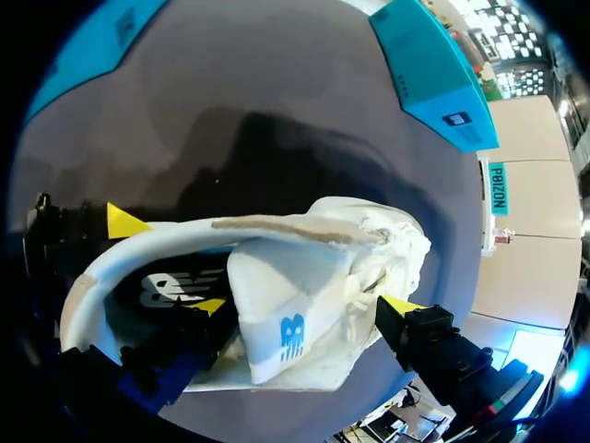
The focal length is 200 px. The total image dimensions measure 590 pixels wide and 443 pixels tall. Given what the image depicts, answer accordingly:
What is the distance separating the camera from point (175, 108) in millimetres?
116

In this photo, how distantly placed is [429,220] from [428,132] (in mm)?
179

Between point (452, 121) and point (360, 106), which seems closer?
point (360, 106)

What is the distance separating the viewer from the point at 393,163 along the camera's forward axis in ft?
0.790

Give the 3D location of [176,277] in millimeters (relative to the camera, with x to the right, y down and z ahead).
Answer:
(-77, 29, 92)

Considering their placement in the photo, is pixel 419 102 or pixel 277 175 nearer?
pixel 277 175

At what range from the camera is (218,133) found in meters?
0.138

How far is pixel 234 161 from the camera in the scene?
14.7 cm

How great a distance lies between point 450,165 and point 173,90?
0.524 meters

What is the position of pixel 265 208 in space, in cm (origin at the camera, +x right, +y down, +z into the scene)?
(-3.6, -1.6, 16.2)

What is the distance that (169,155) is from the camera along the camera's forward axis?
0.120 meters

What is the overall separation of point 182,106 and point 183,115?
0.010 m

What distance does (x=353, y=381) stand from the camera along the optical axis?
231 millimetres

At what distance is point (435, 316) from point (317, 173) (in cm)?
15.8

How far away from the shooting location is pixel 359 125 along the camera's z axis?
0.692 feet

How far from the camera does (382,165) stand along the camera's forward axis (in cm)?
22.9

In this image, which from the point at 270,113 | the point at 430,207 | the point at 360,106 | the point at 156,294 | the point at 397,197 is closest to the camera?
the point at 156,294

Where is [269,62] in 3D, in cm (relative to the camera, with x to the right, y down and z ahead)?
(-4.2, -17.9, 15.2)

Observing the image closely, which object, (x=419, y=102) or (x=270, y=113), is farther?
(x=419, y=102)

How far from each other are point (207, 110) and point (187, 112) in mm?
19

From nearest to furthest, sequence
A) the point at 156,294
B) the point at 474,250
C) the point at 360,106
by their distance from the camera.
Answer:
the point at 156,294
the point at 360,106
the point at 474,250

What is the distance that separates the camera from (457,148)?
0.392 metres

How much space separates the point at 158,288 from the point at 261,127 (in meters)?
0.152
